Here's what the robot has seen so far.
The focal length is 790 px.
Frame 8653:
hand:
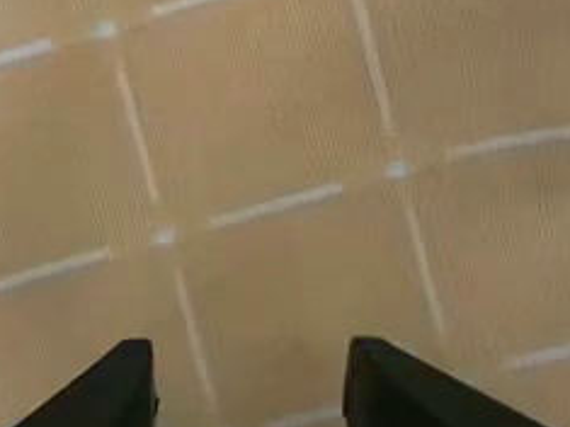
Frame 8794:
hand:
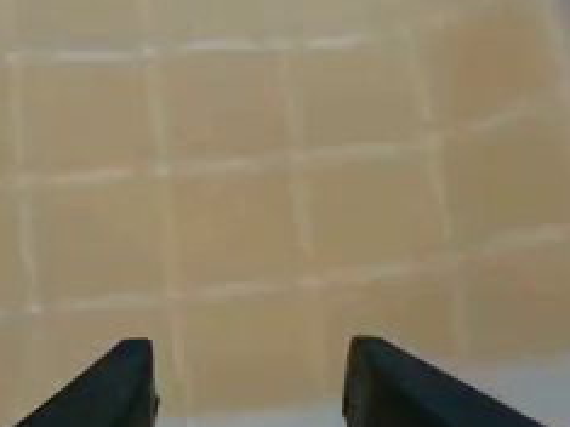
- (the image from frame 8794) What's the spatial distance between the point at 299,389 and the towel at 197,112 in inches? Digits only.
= 3.2
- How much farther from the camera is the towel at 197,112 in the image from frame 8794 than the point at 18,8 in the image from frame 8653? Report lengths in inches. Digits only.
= 3.1
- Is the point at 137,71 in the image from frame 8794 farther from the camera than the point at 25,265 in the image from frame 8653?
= Yes.
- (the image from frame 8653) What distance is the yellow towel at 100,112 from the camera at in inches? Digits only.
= 5.6
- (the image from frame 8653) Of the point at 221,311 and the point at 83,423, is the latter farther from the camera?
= No.
